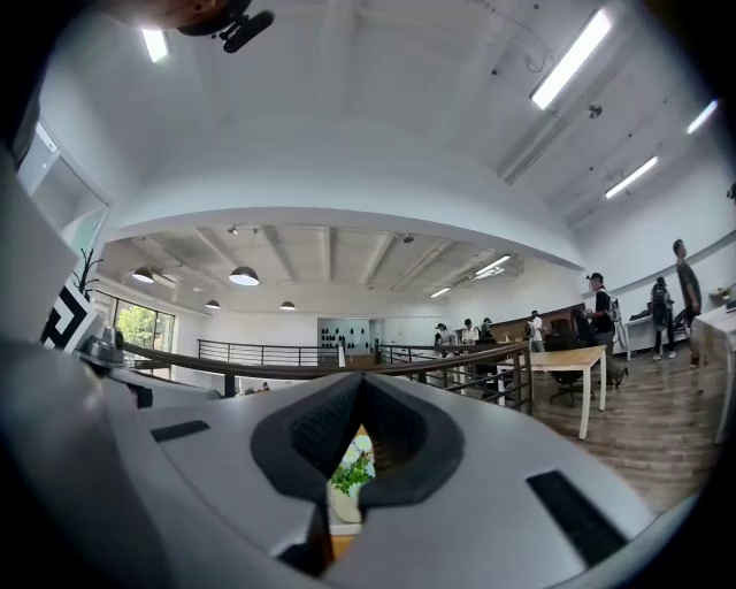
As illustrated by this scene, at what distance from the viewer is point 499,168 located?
2181mm

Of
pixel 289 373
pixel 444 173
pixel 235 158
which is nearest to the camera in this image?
pixel 289 373

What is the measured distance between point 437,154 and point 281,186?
81.71 inches

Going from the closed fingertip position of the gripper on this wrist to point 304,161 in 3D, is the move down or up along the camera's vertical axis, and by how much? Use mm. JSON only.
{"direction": "up", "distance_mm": 1345}

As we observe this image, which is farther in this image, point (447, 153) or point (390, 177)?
point (447, 153)

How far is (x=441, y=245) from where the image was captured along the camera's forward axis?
4.607 m

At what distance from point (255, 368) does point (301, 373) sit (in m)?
0.315

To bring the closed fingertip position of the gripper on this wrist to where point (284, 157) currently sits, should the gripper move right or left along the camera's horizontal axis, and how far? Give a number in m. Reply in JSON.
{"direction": "left", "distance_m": 0.815}

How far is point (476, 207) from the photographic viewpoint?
5.786 feet

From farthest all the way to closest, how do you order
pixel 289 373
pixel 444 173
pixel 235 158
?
pixel 444 173, pixel 235 158, pixel 289 373

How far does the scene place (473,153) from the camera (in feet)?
6.702

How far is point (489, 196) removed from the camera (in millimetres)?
1948

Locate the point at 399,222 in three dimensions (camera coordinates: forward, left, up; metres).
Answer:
(1.533, -0.315, 0.634)

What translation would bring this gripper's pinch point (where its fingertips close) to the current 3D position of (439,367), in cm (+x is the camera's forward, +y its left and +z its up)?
(109.8, -57.0, -52.2)

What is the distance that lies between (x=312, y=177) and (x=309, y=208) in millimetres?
378

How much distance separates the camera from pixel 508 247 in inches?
73.61

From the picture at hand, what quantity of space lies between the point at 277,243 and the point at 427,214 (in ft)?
14.377

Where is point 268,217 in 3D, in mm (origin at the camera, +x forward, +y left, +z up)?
(1379, 861, 655)

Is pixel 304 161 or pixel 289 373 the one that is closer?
pixel 289 373

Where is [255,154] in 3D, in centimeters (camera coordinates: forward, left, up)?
(138.9, 115.6, 144.6)

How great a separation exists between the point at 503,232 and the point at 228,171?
310.2cm

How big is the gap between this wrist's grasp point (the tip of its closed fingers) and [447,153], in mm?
3062

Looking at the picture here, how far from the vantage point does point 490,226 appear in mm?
1708

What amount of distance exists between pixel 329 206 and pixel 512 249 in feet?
7.629

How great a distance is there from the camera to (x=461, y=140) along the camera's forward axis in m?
1.886

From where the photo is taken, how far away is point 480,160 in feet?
6.978

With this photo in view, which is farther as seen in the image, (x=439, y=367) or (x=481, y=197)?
(x=481, y=197)
